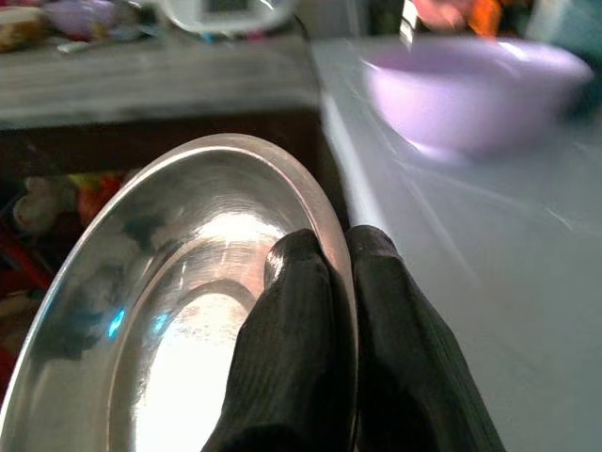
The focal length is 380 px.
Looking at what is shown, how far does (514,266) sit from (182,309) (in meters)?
0.153

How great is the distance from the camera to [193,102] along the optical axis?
443mm

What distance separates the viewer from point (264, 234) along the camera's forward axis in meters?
0.147

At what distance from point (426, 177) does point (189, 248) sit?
169 mm

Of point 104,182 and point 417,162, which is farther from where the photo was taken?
point 104,182

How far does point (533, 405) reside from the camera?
0.125 m

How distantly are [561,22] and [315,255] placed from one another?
0.339 meters

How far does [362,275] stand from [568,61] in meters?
0.291

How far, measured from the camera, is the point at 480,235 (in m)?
0.203

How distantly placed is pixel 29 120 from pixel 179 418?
1.463ft

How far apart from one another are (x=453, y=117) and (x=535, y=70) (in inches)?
4.47

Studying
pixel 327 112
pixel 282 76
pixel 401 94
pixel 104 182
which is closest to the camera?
pixel 401 94

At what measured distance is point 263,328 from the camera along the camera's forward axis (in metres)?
0.063

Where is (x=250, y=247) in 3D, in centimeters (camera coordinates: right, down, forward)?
(-2.0, 1.1, 15.0)

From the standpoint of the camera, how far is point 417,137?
0.264m

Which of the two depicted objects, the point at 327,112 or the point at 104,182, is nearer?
the point at 327,112

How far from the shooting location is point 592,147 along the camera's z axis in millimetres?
280

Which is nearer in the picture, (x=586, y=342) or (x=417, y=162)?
(x=586, y=342)

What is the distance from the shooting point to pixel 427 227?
21.3 cm

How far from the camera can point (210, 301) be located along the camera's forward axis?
0.153 metres

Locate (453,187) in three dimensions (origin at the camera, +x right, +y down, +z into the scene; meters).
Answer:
(0.099, -0.021, 0.246)

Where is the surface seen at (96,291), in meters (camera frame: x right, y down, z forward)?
(-0.088, 0.031, 0.164)

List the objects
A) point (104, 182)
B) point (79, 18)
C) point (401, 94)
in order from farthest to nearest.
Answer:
point (104, 182) → point (79, 18) → point (401, 94)
